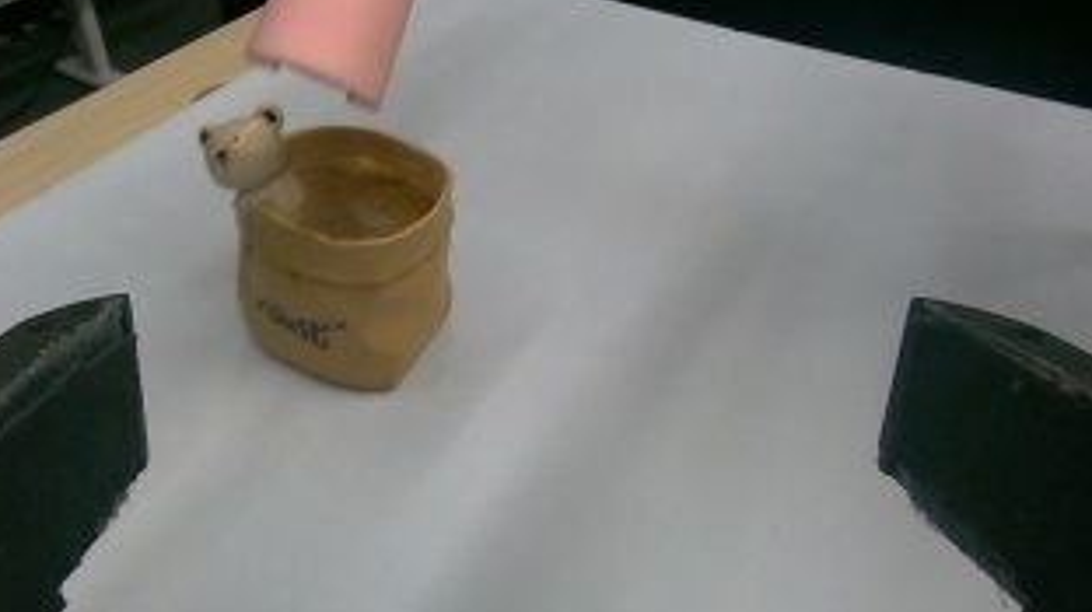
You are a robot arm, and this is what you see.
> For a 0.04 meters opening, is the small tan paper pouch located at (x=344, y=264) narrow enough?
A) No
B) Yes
A
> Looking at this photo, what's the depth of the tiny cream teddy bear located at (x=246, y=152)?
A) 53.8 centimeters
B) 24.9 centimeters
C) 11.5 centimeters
B
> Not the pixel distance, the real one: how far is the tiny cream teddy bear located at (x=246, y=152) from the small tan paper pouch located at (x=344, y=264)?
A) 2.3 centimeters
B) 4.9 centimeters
B
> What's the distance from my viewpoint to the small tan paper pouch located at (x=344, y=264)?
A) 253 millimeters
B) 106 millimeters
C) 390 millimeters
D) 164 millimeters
A
